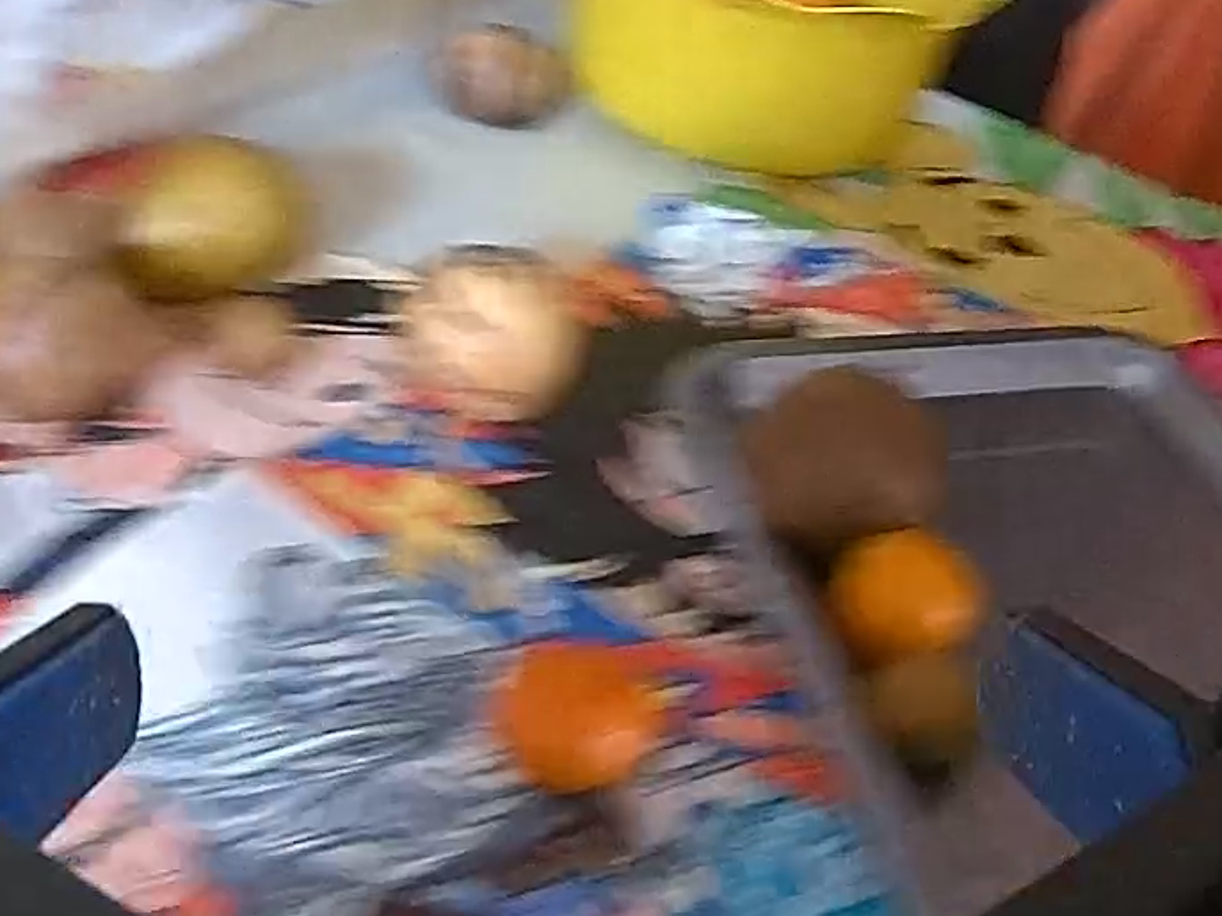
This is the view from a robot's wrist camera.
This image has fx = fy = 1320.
Edge to edge, the kiwi at <840, 456> spans 6 centimetres.
The range from the camera to the tray at <1107, 495> is 40 centimetres.
The distance between the lens and the kiwi at <840, 456> is 35 centimetres.
The camera sees the golden fruit at <217, 214> at a depth of 41 centimetres.
